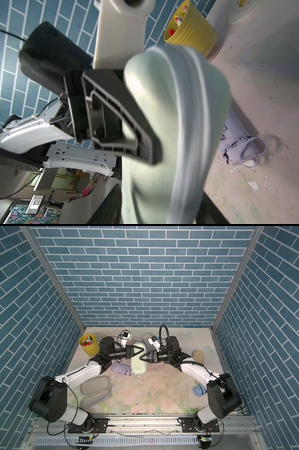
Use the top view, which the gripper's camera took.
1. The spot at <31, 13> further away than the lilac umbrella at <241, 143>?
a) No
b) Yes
b
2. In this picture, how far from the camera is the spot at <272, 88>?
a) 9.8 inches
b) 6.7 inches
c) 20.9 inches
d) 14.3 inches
a
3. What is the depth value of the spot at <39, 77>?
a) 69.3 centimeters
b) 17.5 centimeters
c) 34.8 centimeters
b
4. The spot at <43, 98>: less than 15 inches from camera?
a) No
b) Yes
a
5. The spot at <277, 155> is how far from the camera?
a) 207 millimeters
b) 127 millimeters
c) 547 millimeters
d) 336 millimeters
a
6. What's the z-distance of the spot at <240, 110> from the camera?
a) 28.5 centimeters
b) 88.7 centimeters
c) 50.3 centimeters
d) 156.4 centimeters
a
